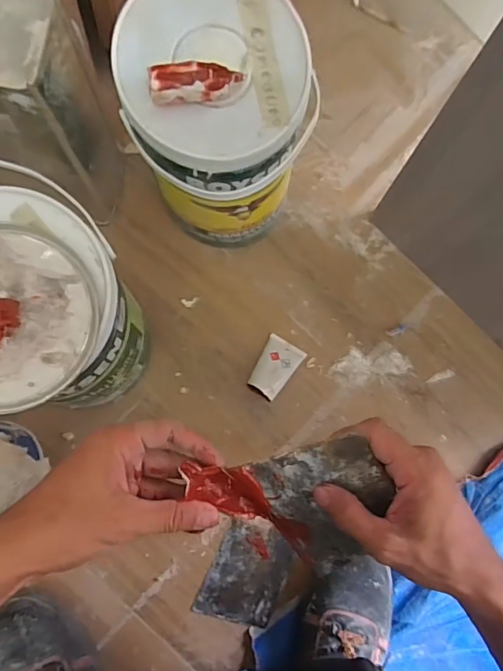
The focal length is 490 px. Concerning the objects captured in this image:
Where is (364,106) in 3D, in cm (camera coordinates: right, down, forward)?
(16.0, -30.9, 71.7)

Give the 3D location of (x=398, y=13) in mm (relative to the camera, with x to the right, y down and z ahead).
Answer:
(213, -446, 749)

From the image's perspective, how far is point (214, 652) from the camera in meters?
0.55

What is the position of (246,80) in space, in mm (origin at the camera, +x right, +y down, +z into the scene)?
(-2, -219, 468)

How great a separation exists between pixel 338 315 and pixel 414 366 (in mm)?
122

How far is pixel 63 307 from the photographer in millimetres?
413

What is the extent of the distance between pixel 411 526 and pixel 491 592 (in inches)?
2.64

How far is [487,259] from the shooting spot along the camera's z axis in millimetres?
580

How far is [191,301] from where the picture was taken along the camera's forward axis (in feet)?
2.10

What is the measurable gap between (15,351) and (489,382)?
55.6 centimetres

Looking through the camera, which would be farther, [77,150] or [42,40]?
[77,150]

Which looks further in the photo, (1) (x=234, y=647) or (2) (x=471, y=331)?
(2) (x=471, y=331)

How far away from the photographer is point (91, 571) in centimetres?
56.8

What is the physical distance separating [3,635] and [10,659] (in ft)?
0.09

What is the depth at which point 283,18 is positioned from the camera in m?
0.47

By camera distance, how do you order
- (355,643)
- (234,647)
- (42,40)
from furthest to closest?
(234,647), (355,643), (42,40)

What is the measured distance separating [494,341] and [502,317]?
38mm

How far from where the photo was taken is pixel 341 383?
2.044 feet

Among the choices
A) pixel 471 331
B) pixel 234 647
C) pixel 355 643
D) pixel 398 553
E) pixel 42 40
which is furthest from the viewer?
pixel 471 331

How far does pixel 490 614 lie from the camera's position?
281 mm

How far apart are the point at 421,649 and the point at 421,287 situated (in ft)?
1.56

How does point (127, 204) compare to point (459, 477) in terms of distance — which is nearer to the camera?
point (459, 477)

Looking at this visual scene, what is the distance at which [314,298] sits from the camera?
0.65m
